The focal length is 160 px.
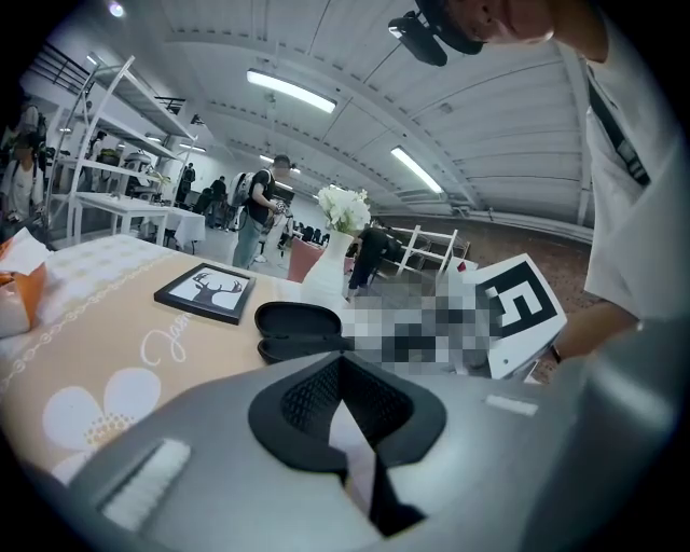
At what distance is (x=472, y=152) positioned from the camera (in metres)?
1.672

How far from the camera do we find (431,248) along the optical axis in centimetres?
380.2

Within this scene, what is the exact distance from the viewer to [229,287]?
1.060 feet

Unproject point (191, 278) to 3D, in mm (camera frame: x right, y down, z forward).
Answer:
(-321, 13, 279)

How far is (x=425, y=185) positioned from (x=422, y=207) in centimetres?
72.1

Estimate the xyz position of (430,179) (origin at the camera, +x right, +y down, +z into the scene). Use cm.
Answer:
(153.1, -158.4, 234.1)

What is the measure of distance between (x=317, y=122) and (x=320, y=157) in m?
1.368

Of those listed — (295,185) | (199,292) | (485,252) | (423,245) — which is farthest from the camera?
(295,185)

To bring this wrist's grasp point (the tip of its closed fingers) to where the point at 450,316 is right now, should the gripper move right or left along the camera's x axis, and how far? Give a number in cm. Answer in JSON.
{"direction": "right", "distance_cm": 9.2}

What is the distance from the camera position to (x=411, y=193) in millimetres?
3726

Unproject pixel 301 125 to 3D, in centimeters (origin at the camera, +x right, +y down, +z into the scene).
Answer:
(-79.7, -300.0, 260.0)

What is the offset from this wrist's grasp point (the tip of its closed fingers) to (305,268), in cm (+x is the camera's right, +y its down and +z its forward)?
(-34.3, -8.7, 142.9)

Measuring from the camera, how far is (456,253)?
315.5 cm

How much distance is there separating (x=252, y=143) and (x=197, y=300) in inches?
224.47

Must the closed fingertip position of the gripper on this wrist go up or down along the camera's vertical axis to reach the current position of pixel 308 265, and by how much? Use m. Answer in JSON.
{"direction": "up", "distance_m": 0.118}

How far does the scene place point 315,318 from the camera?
0.320 meters

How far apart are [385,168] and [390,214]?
1.956 metres

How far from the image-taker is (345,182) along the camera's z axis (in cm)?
470.7

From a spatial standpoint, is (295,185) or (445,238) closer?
(445,238)

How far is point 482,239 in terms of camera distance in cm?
272.7

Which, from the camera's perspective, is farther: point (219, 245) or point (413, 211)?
point (413, 211)

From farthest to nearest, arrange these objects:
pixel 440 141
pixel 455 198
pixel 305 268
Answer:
pixel 455 198 > pixel 440 141 > pixel 305 268

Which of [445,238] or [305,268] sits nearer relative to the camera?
[305,268]

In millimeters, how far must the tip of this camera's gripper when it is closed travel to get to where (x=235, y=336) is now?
207

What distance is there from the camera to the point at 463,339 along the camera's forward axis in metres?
0.115

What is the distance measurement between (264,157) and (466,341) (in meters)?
5.493

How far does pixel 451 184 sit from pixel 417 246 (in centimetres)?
181.1
